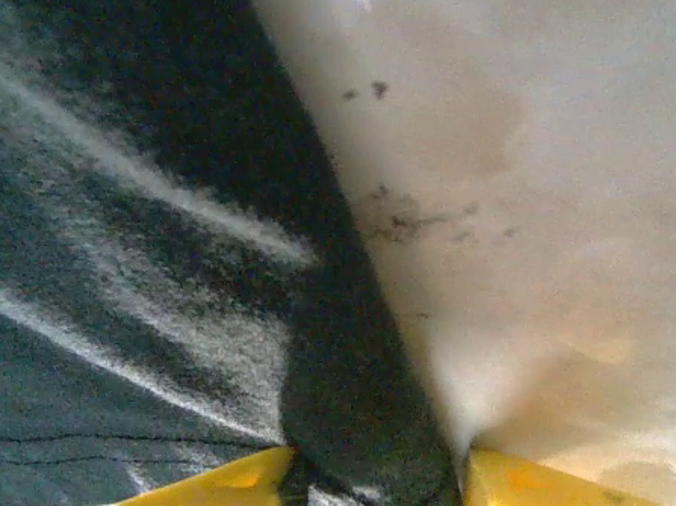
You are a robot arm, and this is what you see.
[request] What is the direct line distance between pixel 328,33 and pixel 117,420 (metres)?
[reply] 0.096
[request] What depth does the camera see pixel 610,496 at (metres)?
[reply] 0.070
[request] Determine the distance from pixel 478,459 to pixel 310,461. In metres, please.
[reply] 0.029
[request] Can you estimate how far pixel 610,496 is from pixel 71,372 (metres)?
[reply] 0.093
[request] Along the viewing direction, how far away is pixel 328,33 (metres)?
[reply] 0.049
